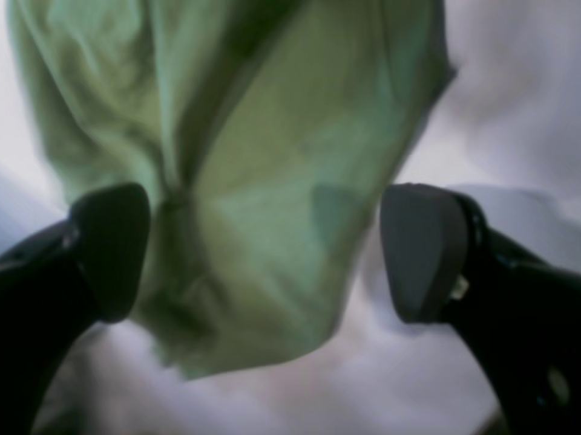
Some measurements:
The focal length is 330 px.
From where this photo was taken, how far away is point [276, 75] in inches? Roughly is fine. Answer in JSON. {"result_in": 6}
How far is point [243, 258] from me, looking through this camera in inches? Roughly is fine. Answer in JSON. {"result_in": 9}
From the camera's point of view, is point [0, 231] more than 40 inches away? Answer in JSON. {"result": false}
